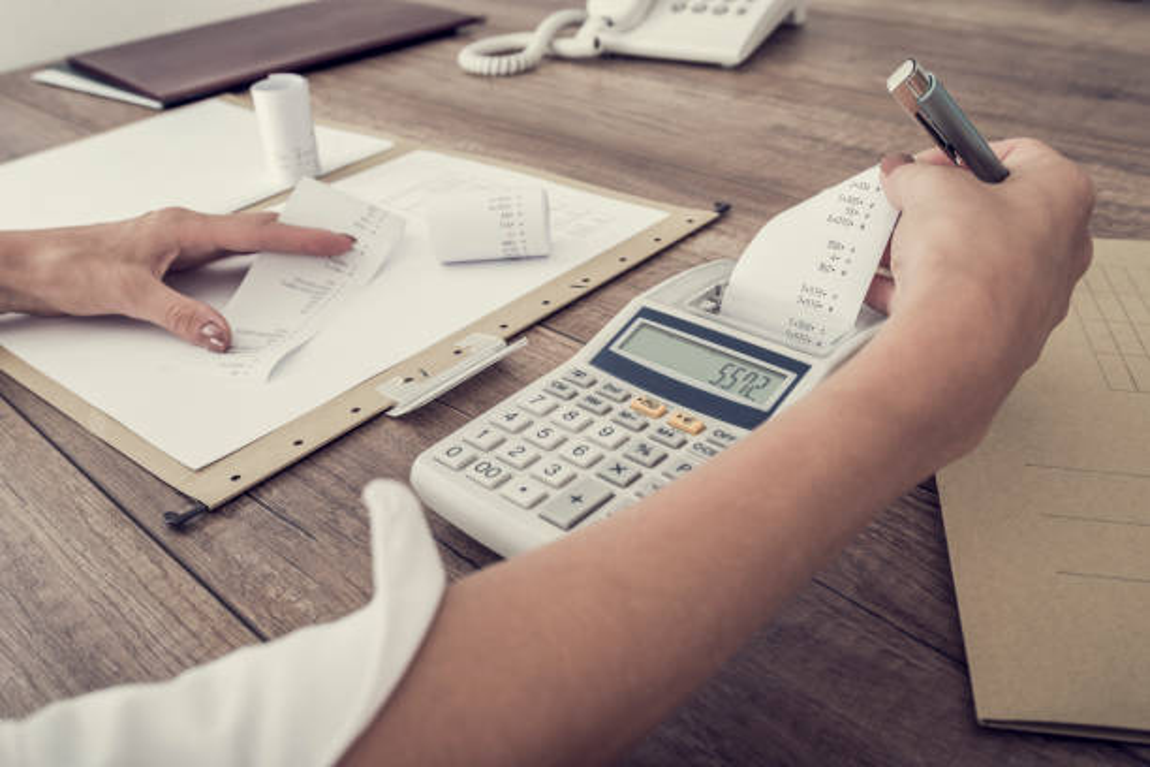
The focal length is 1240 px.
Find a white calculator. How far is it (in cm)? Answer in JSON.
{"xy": [619, 416], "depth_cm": 52.9}
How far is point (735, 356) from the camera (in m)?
0.538
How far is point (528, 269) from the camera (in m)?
0.678
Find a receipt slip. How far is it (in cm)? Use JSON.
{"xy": [303, 281], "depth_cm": 66.4}
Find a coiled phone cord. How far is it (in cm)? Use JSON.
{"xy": [534, 46], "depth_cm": 101.8}
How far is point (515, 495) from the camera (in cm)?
49.2
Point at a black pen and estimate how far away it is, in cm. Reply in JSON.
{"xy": [944, 121], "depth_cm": 51.8}
